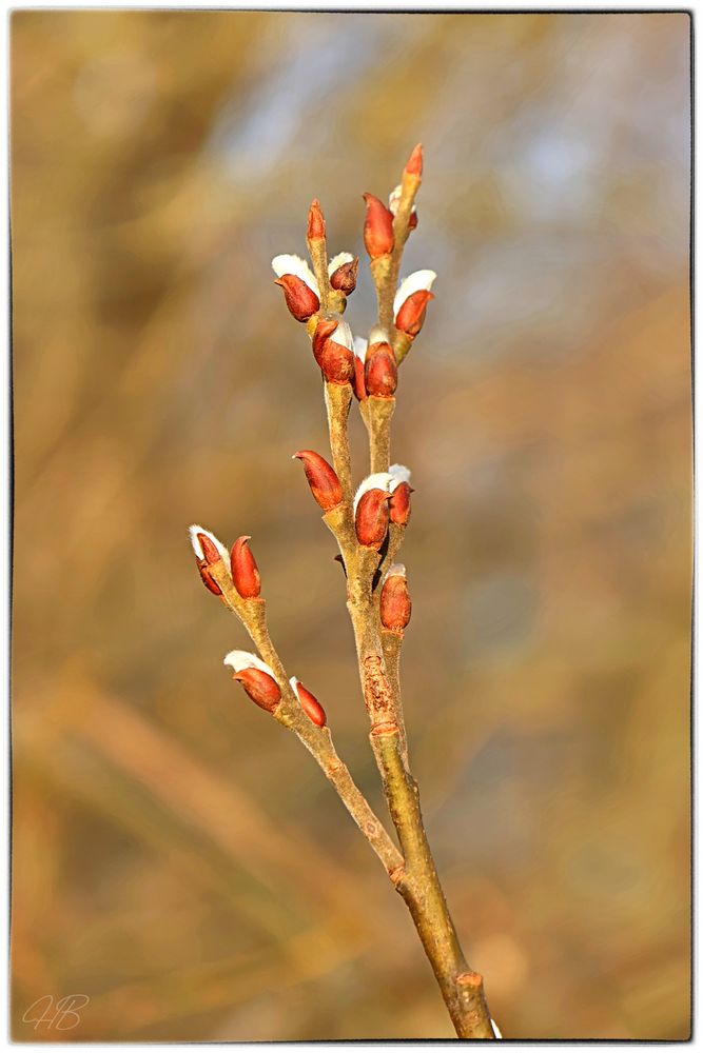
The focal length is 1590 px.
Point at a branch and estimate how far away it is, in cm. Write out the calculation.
Pixel: (306, 724)
Opposite edges: (215, 564), (394, 872)
Apparent span = √((394 - 215)² + (872 - 564)²) = 356 px
Physical span ≈ 5.3 cm
Distance = focal length · physical span / apparent span = 1590 · 5.3 / 356 = 23.7 cm
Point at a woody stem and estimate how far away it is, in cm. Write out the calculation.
Pixel: (398, 774)
Opposite edges: (335, 421), (462, 1037)
Apparent span = √((462 - 335)² + (1037 - 421)²) = 629 px
Physical span ≈ 9.0 cm
Distance = focal length · physical span / apparent span = 1590 · 9.0 / 629 = 22.8 cm
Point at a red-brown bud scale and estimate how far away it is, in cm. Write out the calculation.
Pixel: (332, 354)
Opposite edges: (319, 320), (344, 383)
Apparent span = √((344 - 319)² + (383 - 320)²) = 68 px
Physical span ≈ 1.0 cm
Distance = focal length · physical span / apparent span = 1590 · 1.0 / 68 = 23.4 cm
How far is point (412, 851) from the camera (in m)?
0.226
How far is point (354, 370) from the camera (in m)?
0.245
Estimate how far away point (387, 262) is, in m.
0.251
